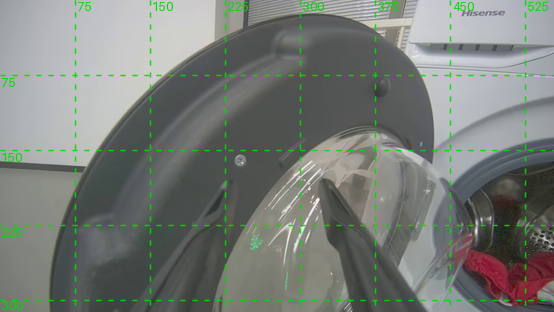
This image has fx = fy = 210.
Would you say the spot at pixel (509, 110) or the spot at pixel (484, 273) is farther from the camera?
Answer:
the spot at pixel (484, 273)
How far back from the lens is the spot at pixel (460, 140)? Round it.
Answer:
approx. 34 cm
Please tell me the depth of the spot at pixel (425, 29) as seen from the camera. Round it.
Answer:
approx. 33 cm
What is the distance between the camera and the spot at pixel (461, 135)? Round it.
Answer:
approx. 34 cm
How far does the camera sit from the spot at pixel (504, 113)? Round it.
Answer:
approx. 30 cm
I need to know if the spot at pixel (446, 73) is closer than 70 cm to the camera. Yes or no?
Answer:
yes
